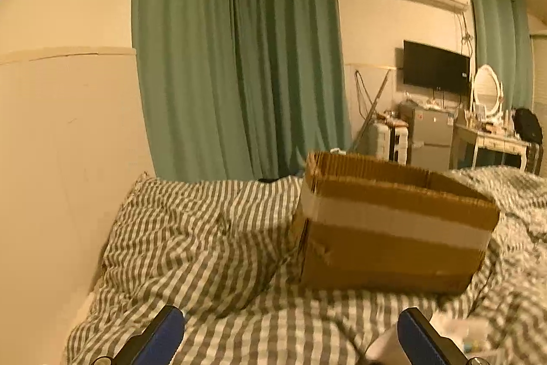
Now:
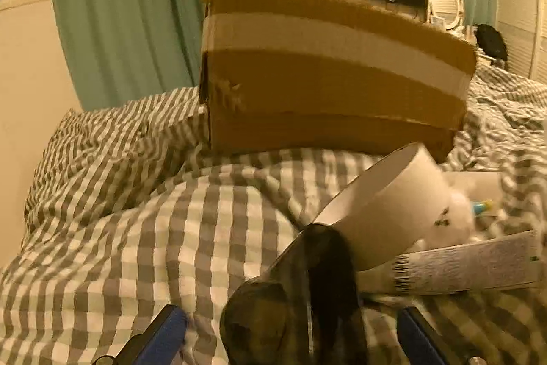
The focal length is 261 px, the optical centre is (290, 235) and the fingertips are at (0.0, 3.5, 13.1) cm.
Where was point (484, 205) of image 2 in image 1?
[472, 346]
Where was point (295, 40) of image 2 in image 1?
[371, 222]
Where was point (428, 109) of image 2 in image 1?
[454, 262]
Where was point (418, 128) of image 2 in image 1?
[445, 275]
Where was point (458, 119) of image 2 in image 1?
[477, 263]
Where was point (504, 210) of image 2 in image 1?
[489, 343]
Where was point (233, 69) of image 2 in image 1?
[328, 239]
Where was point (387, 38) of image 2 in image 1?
[434, 217]
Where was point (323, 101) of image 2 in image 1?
[383, 263]
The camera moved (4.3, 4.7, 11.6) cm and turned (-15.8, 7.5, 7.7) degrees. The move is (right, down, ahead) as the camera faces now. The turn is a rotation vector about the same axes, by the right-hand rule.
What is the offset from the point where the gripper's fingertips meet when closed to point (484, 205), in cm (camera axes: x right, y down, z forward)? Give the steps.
Same point in image 1: (472, 346)
Lens distortion: too large to triangulate
Depth by eye ≈ 13.6 cm
Right of the camera ≈ 12.7 cm
Down from the camera ≈ -1.9 cm
From the fingertips = (right, down, depth) - fingertips = (12.7, -1.9, 13.6) - (0.0, 3.5, 13.1) = (12.7, -5.4, 0.5) cm
Between the fingers? no
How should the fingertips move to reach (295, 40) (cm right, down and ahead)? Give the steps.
Same point in image 1: (371, 222)
Lens distortion: too large to triangulate
Depth by eye ≈ 16.0 cm
Right of the camera ≈ 0.4 cm
Down from the camera ≈ -15.0 cm
From the fingertips = (right, down, depth) - fingertips = (0.4, -15.0, 16.0) - (0.0, 3.5, 13.1) = (0.4, -18.5, 2.9) cm
Between the fingers? no
